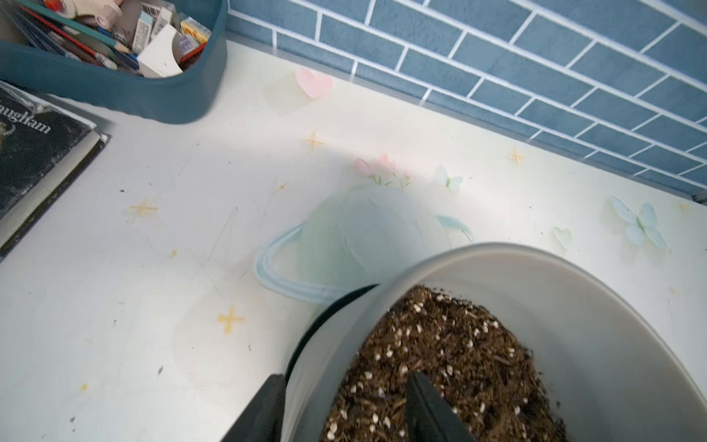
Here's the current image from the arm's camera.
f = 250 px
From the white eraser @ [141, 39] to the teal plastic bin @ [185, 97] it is 0.09 m.
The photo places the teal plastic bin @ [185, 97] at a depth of 0.25 m.
